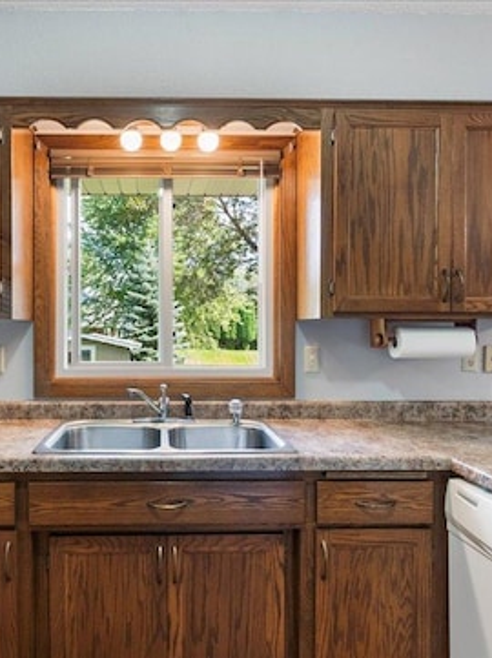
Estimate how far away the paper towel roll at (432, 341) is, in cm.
208.6
